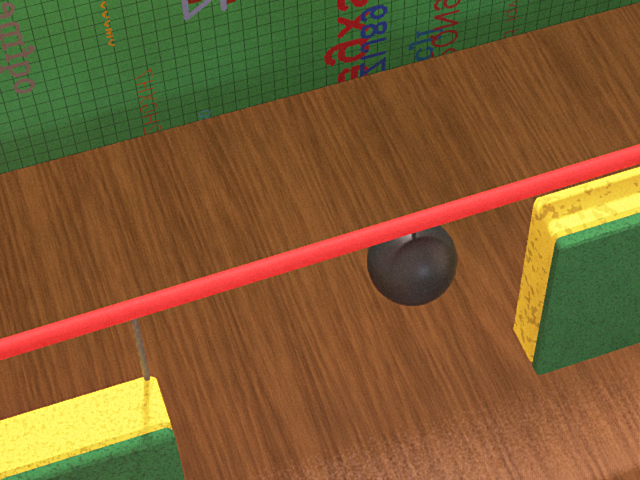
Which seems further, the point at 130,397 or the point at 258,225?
the point at 258,225

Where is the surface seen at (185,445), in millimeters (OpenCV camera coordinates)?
(-65, 100, 695)

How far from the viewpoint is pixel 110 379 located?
2.355 feet

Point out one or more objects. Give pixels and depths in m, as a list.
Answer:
- ball [414,266]: 0.542 m

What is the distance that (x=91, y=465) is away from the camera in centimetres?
53.7

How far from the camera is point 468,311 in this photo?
29.05 inches

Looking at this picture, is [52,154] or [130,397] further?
[52,154]

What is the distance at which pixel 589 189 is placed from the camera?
1.834ft

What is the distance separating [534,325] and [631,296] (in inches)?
1.64

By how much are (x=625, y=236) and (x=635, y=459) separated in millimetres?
175

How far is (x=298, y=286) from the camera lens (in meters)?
0.749

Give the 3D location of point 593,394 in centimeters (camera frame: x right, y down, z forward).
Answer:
(13.5, 7.6, 70.8)

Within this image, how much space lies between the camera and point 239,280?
0.522 m

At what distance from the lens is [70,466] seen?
535 mm

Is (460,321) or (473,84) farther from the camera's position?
(473,84)

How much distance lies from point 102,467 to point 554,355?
198 mm

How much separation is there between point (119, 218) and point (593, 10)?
35.8 centimetres

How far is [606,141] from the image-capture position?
2.633 feet
